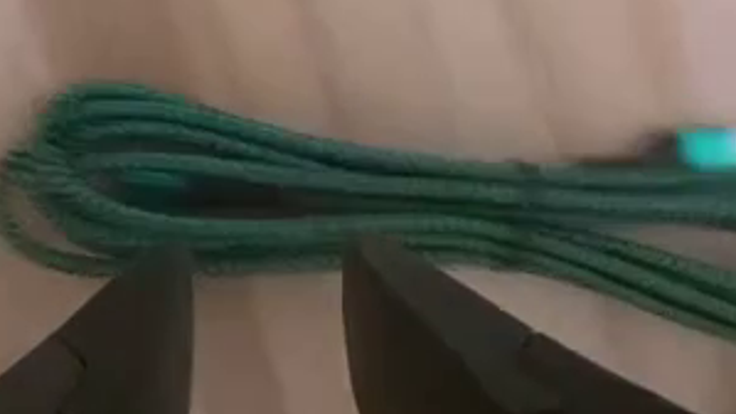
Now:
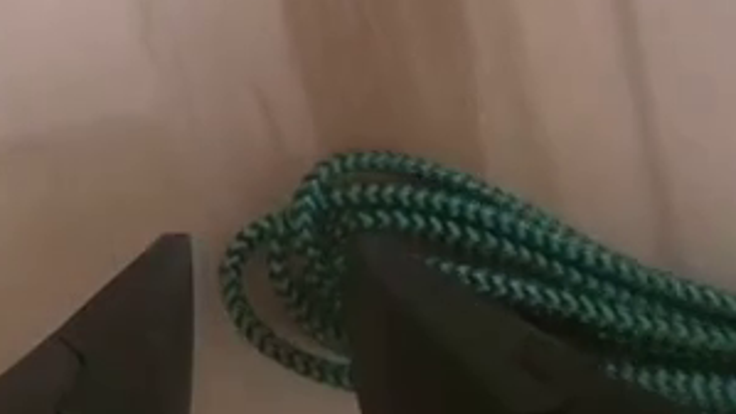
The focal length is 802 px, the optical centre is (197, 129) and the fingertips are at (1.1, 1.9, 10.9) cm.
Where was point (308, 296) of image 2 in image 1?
[57, 201]
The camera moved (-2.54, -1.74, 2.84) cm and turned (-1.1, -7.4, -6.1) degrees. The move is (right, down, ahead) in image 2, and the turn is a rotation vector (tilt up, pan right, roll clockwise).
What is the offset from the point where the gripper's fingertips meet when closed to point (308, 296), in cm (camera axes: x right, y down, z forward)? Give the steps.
Match in image 1: (57, 201)
Lens distortion: small
With the camera's turn undone = (57, 201) rotated by (1.1, 7.4, 6.1) degrees = (156, 175)
Disparity in x = 156 - 308 = -152 px
Pixels from centre = 156 - 197 = -41 px
Depth = (focal length * move right - pixels from centre * move ahead) / disparity = (802 * (-2.54) - (-41) * 2.84) / (-152) = (-2037.08 - (-116.44)) / (-152) = -1920.64 / (-152) = 12.6 cm
Right of the camera = (x - centre x) * depth / focal length = (308 - 197) * 12.6 / 802 = 1.7 cm
Down from the camera = (y - centre y) * depth / focal length = (296 - 129) * 12.6 / 802 = 2.6 cm
From the fingertips = (right, down, depth) - fingertips = (1.7, 2.6, 12.6) - (1.1, 1.9, 10.9) = (0.6, 0.7, 1.7) cm
Between the fingers? maybe
